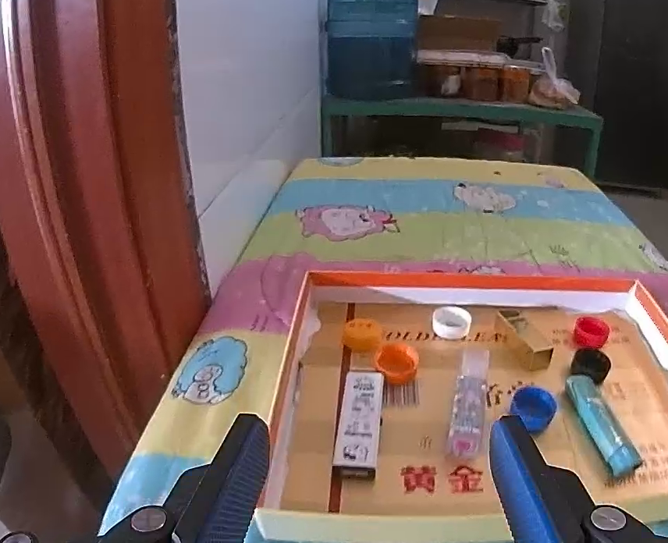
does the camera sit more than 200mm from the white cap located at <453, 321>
yep
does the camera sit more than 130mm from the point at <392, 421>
yep
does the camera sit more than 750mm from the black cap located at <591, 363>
nope
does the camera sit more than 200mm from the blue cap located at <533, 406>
yep
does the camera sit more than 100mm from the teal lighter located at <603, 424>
yep
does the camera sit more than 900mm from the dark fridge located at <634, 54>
yep
